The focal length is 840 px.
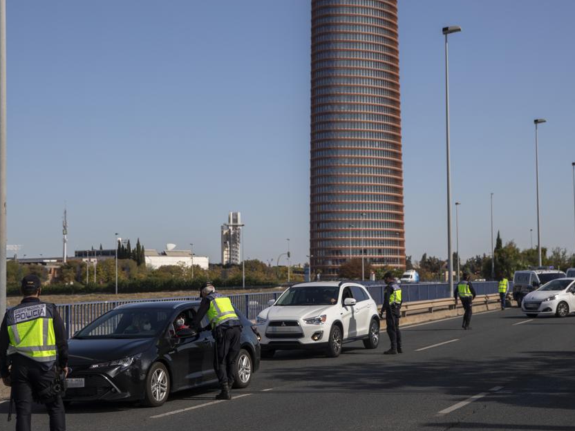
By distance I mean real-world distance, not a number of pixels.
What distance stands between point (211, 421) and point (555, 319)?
2238 cm

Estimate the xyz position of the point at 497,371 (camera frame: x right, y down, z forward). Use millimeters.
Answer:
(3657, 2730, 14580)

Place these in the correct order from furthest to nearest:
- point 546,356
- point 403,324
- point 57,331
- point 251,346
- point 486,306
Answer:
point 486,306
point 403,324
point 546,356
point 251,346
point 57,331

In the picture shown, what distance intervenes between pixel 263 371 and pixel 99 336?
15.4ft

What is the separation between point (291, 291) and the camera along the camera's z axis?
1950 centimetres

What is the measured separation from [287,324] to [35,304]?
10536mm

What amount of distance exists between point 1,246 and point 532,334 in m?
14.8

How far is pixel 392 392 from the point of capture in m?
12.3

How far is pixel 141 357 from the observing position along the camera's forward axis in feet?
36.4

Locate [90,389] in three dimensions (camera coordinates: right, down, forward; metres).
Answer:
(-2.50, 2.22, 10.80)

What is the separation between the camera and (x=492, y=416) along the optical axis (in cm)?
993

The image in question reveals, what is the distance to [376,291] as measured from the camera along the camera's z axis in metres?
32.7

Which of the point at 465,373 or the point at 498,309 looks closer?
the point at 465,373

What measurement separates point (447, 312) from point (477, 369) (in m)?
19.4

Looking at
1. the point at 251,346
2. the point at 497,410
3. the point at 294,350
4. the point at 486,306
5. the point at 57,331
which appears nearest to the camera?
the point at 57,331

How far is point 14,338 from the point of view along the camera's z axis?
7.63 metres

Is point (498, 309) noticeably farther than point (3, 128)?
Yes

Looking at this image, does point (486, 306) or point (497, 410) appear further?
point (486, 306)

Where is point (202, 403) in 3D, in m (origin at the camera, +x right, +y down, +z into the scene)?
(-1.18, 2.63, 11.79)

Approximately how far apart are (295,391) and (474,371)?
3.69 m

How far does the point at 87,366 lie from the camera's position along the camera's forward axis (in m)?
10.8

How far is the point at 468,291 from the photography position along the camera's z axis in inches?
1001

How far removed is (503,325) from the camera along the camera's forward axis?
27428 millimetres
